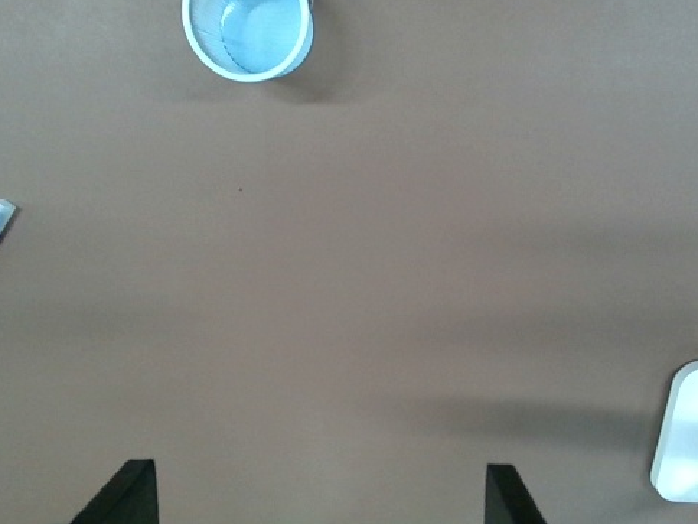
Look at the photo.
1. Which is at a greater distance from the camera, the surface at [584, 129] or the surface at [77, 479]?
The surface at [77, 479]
2. Please tell me the depth of the surface at [482, 412] as seen from the camera. I need it in meters.
0.595 m
3. Depth to the surface at [476, 150], please. I need it in meters.
0.516 m
